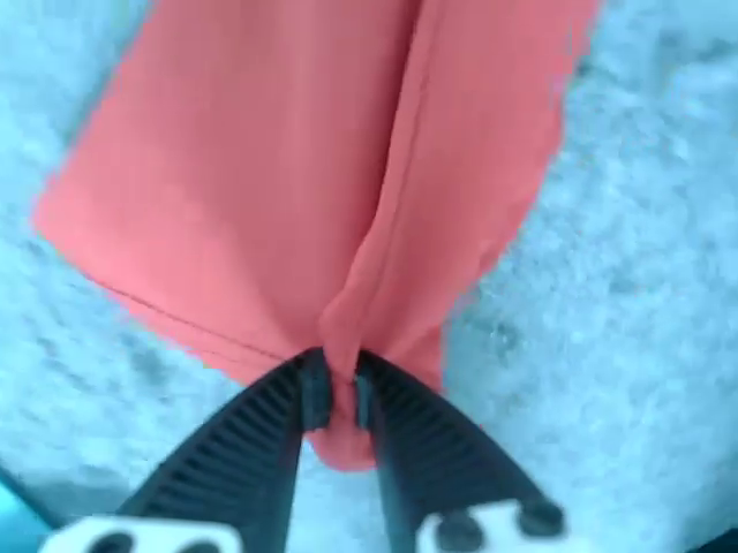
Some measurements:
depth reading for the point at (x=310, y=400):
11.8 centimeters
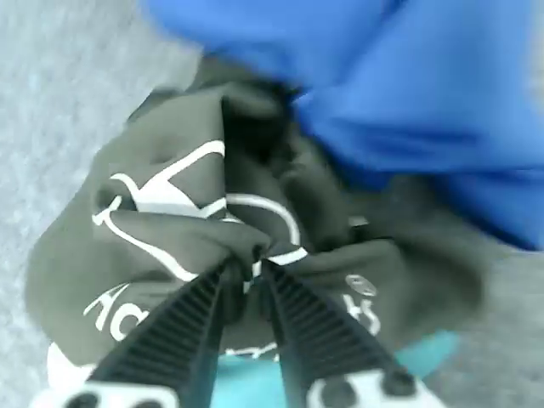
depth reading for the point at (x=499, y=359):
23.3 centimeters
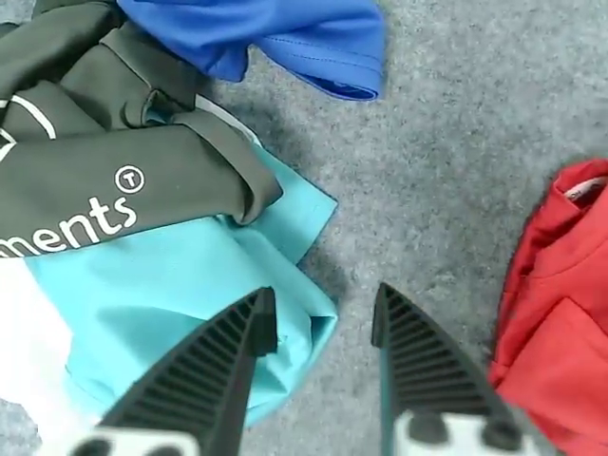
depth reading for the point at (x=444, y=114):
27.6 centimeters
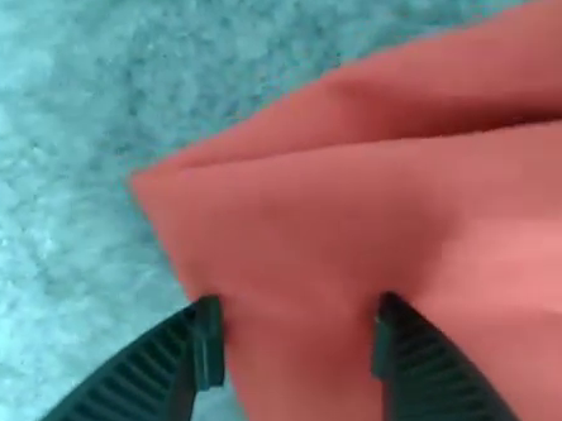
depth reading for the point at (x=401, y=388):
9.9 centimeters
